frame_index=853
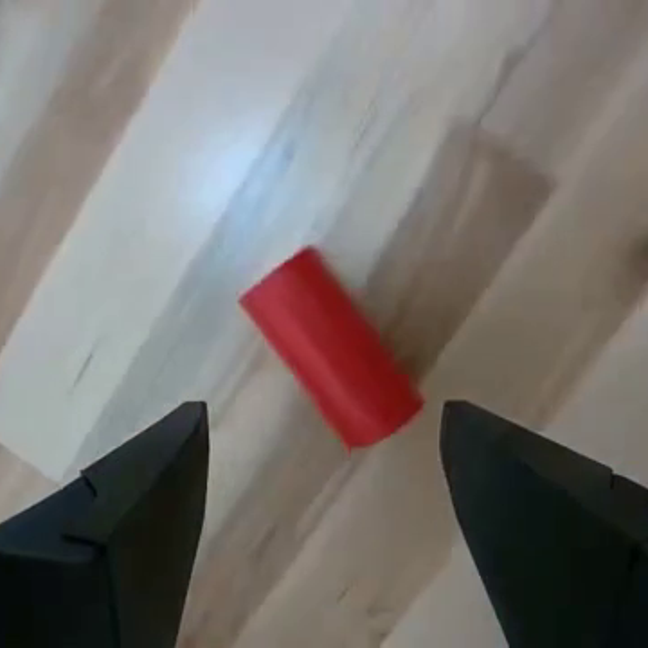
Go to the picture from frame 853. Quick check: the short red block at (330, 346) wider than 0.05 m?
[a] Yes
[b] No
[b] No
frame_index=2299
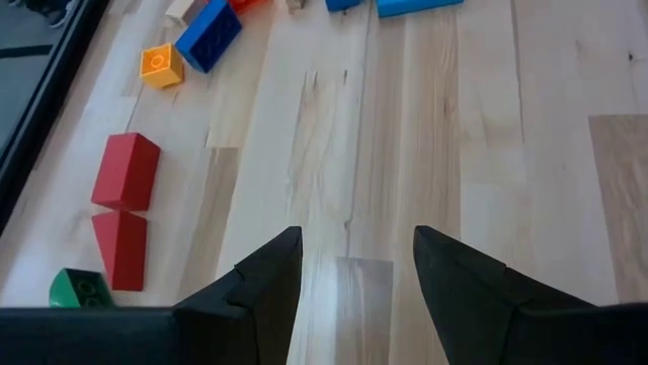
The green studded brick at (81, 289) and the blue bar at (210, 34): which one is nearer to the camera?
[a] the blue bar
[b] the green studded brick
[b] the green studded brick
